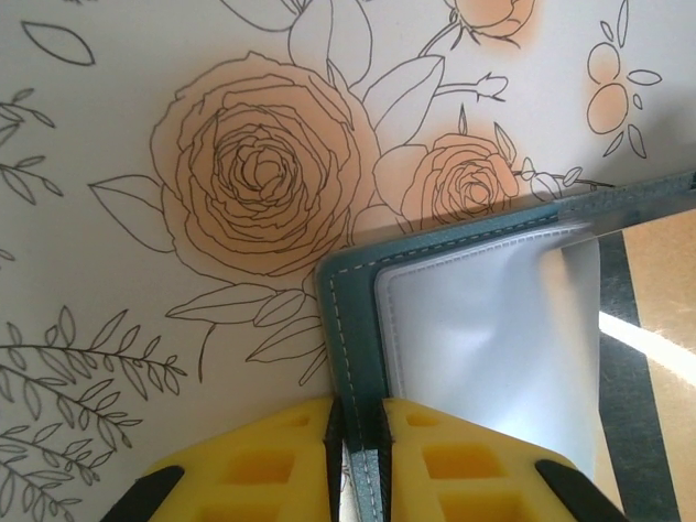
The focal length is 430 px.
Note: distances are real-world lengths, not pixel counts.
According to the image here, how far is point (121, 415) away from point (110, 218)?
0.120 ft

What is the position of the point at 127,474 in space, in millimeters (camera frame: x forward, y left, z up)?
(81, 42, -41)

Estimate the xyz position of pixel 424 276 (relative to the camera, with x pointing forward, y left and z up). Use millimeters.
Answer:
(90, -16, -3)

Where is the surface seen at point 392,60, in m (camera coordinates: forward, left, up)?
(0.080, -0.008, 0.038)

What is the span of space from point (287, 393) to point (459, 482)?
42 mm

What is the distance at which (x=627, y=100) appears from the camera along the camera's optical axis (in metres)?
0.101

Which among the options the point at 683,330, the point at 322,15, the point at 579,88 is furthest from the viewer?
the point at 683,330

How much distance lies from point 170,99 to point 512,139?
2.71 inches

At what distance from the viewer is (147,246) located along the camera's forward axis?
7.3 cm

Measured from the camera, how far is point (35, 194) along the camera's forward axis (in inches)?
2.61

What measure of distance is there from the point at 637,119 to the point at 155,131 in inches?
4.25

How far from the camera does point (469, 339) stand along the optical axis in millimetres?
96

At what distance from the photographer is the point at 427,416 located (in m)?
0.079

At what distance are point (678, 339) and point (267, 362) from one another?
11.4cm

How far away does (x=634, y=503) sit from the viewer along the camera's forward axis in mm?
129

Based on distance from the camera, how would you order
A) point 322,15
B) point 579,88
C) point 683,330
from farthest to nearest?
1. point 683,330
2. point 579,88
3. point 322,15

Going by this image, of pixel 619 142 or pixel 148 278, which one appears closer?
pixel 148 278

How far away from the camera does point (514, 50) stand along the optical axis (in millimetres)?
88

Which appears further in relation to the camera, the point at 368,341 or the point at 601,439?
the point at 601,439

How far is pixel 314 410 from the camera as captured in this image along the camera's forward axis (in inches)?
3.24

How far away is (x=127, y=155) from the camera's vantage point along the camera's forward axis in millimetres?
69

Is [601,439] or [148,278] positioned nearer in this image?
[148,278]

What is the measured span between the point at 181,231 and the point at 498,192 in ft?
0.217
